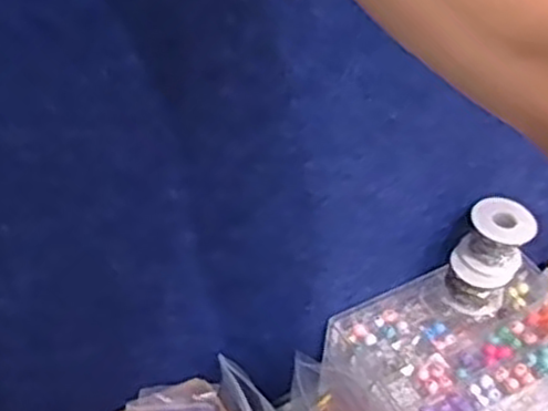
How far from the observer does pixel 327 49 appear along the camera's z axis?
0.515m

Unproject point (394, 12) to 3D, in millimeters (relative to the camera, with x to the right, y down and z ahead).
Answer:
(50, -81, 346)

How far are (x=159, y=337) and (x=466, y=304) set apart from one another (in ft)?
0.959

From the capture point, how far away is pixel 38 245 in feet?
1.633

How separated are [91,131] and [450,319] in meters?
0.450

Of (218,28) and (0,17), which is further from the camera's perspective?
(218,28)

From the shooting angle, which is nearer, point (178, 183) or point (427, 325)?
point (178, 183)

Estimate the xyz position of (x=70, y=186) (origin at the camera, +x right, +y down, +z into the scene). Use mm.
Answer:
(-125, -12, 483)

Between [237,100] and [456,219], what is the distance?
33.3 cm

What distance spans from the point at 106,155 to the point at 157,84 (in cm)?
5.6

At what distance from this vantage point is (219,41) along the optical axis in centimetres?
46.4

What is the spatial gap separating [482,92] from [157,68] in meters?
0.184

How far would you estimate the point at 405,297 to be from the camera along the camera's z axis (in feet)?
2.627

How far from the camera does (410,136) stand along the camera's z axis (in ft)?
2.045

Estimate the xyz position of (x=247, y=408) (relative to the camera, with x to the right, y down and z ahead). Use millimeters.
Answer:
(-23, 171, 673)

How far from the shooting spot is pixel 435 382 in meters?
0.738

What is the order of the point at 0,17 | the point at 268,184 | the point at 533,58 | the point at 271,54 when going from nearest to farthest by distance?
the point at 533,58, the point at 0,17, the point at 271,54, the point at 268,184

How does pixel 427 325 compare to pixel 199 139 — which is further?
pixel 427 325

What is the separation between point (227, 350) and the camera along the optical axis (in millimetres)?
701

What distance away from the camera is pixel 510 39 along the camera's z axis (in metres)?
0.335

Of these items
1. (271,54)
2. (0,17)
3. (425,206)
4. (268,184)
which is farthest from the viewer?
(425,206)

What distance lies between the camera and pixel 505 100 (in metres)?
0.354

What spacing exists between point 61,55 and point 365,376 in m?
0.444
